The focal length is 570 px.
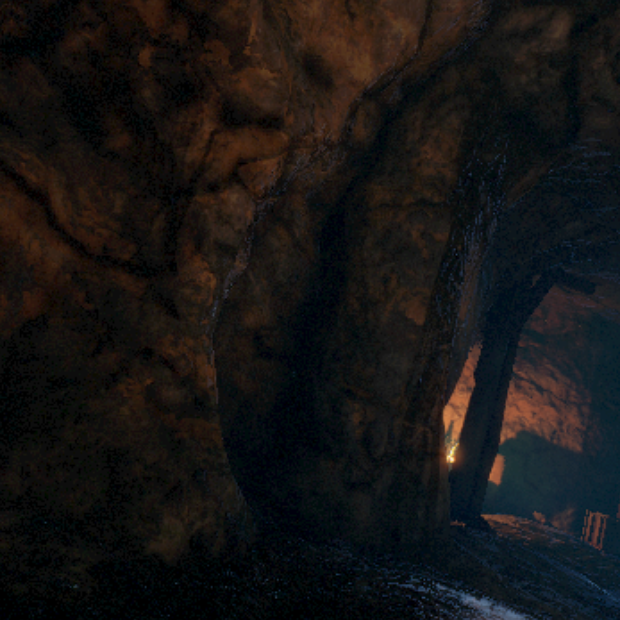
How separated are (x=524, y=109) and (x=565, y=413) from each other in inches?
372

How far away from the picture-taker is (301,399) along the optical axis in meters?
5.49

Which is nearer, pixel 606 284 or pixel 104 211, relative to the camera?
pixel 104 211

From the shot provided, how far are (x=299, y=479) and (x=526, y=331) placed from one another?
1051cm

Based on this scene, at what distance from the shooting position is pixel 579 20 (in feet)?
17.4

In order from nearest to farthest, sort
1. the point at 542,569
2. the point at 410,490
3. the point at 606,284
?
1. the point at 410,490
2. the point at 542,569
3. the point at 606,284

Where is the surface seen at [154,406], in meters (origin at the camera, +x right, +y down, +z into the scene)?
(-0.88, 0.52, 3.23)

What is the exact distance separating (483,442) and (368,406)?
490cm

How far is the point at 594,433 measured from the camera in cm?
1357

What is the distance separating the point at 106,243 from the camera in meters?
3.59

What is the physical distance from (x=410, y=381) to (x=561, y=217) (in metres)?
4.29

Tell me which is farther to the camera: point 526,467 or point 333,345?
point 526,467

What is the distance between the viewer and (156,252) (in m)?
3.60

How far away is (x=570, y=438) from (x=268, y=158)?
12.1 meters

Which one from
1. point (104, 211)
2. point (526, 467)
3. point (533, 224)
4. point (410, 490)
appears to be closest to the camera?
point (104, 211)

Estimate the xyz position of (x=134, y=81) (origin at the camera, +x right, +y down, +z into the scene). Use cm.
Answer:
(-120, -157, 363)

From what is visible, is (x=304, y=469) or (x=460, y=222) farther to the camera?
(x=460, y=222)

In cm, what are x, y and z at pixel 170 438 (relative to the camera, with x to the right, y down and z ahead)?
(-77, 68, 322)

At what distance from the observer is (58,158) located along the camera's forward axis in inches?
139

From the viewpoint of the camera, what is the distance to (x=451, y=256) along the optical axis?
5.68 meters

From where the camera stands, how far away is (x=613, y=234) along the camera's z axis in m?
8.45

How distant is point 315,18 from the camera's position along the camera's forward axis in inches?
167

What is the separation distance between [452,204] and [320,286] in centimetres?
154
